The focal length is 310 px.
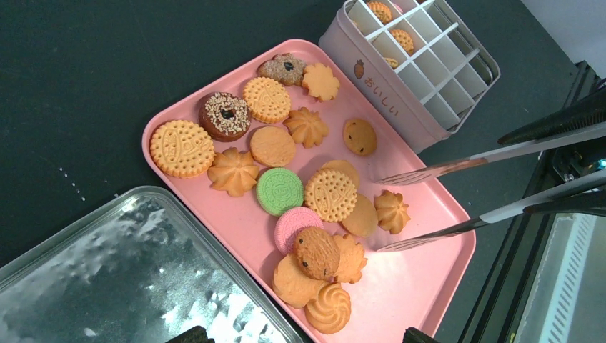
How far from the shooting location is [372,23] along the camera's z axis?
335 millimetres

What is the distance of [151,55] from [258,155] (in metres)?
0.130

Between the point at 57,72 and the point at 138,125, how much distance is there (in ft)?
0.229

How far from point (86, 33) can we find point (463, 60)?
1.305ft

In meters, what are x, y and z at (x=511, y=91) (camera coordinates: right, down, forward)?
(0.341, -0.136, 0.511)

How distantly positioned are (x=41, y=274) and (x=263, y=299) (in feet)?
0.474

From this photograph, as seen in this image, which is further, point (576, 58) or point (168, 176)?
point (576, 58)

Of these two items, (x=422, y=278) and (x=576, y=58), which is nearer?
(x=422, y=278)

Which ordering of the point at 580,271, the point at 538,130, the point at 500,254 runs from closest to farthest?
the point at 538,130, the point at 500,254, the point at 580,271

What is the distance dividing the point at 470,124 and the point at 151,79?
15.74 inches

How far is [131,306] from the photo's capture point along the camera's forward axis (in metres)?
0.207

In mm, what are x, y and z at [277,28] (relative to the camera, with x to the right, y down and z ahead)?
(-31, -162, 345)

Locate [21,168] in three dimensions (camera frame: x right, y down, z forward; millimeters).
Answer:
(-193, -4, 209)

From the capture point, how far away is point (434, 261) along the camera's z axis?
326 millimetres

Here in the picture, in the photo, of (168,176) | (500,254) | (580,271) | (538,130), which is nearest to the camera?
(538,130)

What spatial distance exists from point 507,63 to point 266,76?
18.30 inches

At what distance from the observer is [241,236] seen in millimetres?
252

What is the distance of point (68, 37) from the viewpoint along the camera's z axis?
250 mm

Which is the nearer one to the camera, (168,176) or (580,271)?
(168,176)

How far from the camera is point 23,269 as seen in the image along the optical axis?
189 millimetres

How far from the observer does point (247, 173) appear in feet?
0.852

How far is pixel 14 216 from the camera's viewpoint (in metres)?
0.199

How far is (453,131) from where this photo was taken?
323mm
